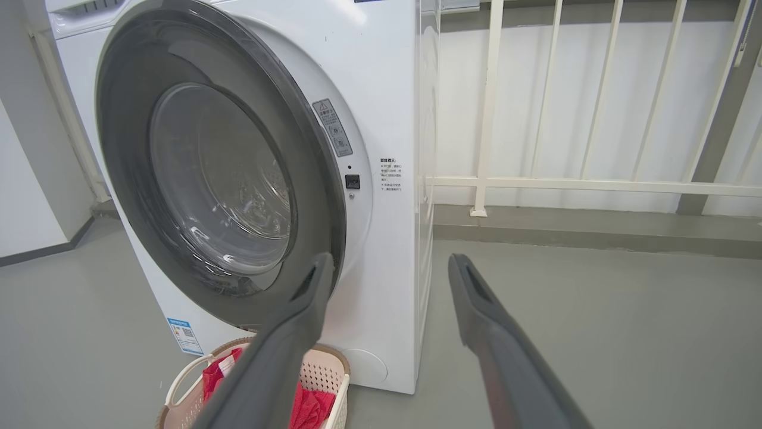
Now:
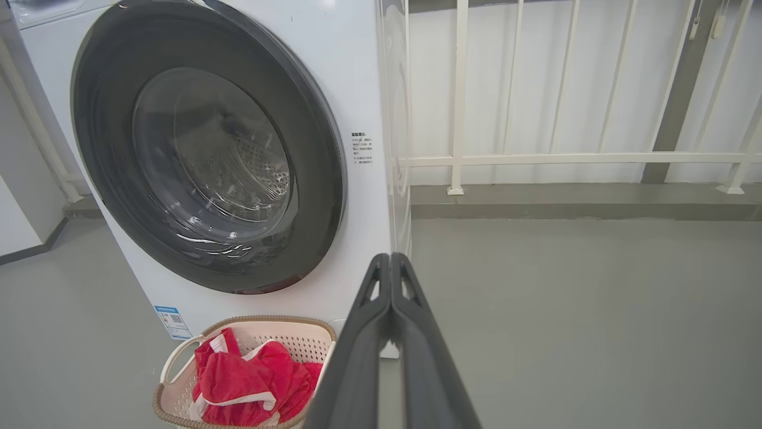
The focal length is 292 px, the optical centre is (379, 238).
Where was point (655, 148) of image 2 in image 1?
[693, 178]
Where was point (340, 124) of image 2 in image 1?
[369, 149]
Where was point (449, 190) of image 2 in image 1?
[471, 212]
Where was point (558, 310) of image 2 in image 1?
[588, 351]
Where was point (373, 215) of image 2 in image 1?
[398, 244]
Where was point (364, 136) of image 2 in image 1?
[394, 162]
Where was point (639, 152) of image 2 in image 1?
[676, 182]
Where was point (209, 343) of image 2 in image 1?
[218, 364]
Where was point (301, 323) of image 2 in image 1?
[314, 350]
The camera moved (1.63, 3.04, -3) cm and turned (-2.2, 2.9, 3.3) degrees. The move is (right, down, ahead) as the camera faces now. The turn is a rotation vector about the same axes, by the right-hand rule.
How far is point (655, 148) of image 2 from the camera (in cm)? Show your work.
Same point in image 1: (693, 178)
Lens distortion: too large to triangulate
Depth ≈ 123.7 cm
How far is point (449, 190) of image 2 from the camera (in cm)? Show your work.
Same point in image 1: (471, 212)
Lens distortion: small
With the camera's turn undone = (471, 212) rotated by (2.2, -2.9, -3.3) degrees = (453, 196)
Shift in y = 196 − 190 = 6 px, too small to triangulate
Depth ≈ 138.3 cm
